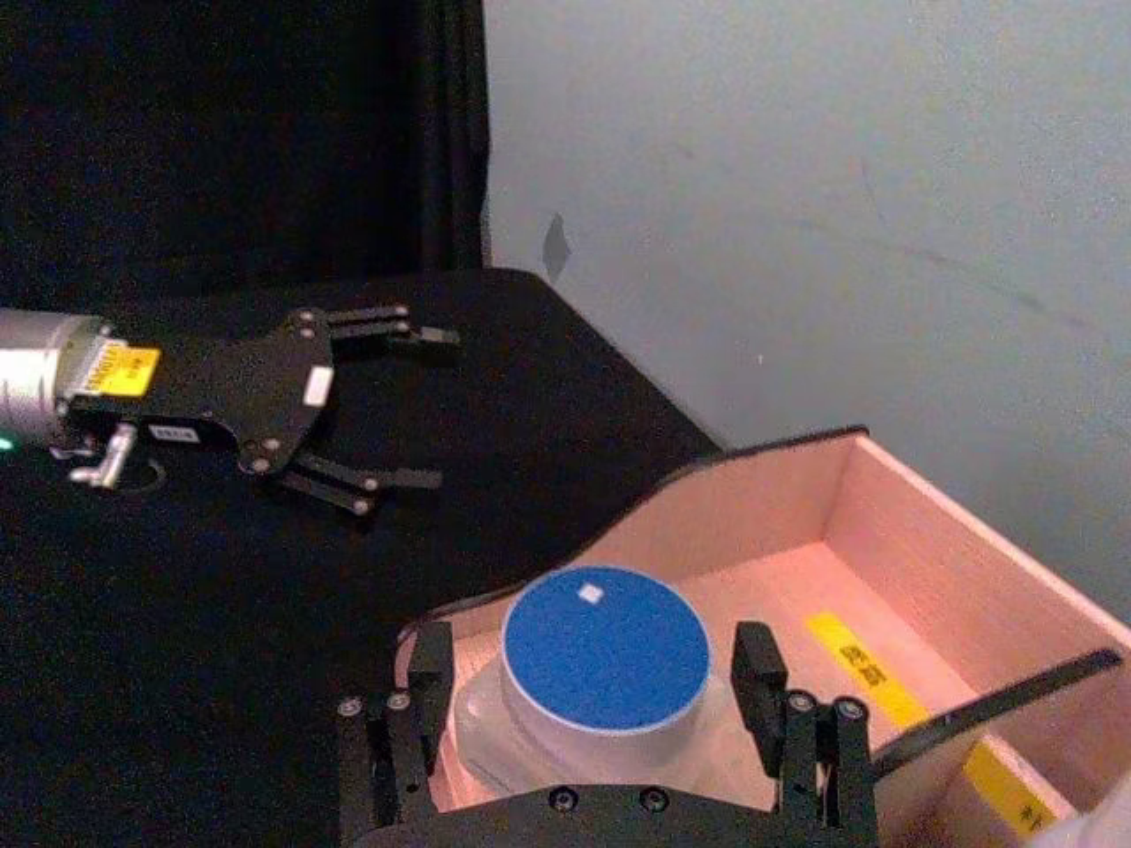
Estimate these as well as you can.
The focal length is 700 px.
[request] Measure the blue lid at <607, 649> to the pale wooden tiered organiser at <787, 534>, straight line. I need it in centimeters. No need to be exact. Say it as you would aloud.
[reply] sixteen centimetres
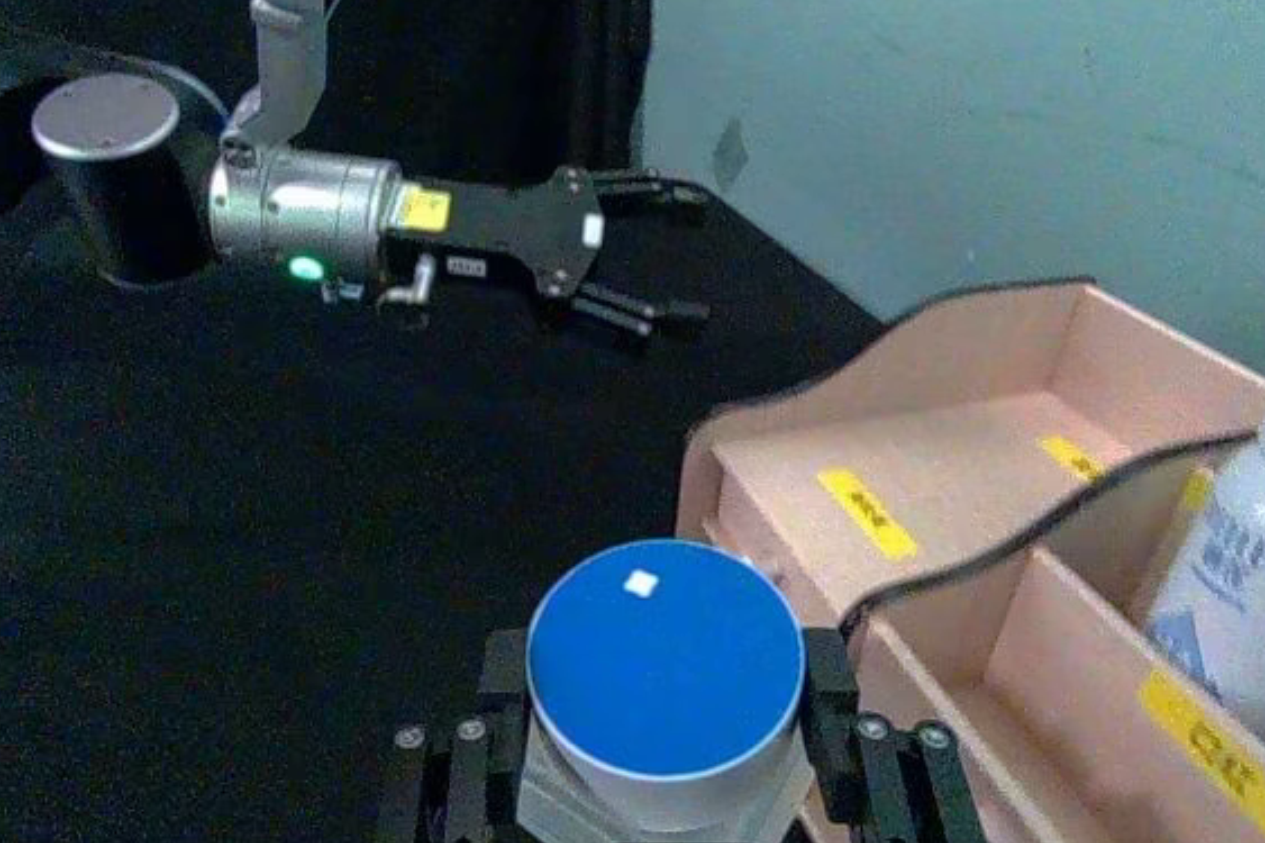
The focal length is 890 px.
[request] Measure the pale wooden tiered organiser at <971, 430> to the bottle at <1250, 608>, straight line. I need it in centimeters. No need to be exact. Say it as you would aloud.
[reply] sixteen centimetres
